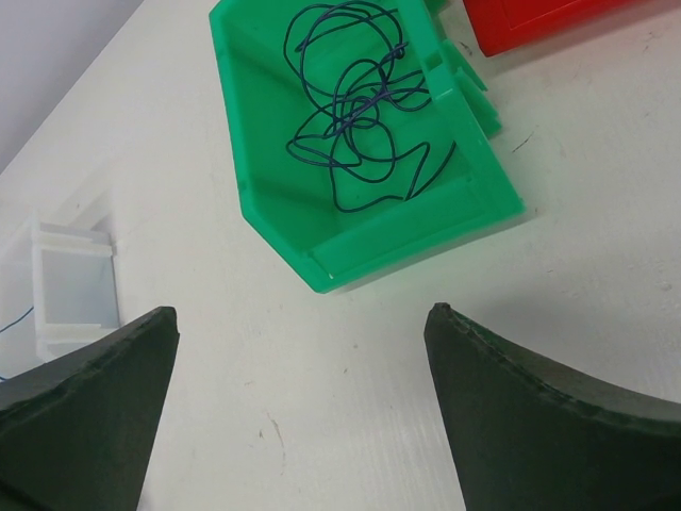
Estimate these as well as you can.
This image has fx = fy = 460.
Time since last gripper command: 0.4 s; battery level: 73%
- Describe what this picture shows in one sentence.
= Two dark gripper fingers reach over a pale, marked surface toward a green bin holding a tangled dark cable, with part of a red object at the top right and a clear or white container at the left.
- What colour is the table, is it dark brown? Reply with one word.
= White
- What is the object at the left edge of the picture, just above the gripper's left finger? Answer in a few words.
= A whitish translucent plastic container
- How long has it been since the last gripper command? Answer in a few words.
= 0.4 s
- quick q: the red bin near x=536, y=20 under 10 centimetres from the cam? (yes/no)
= No.
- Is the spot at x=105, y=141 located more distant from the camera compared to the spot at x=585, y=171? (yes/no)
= Yes.
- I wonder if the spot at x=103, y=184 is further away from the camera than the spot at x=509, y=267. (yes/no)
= Yes.
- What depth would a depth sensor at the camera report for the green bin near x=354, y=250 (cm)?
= 24.4
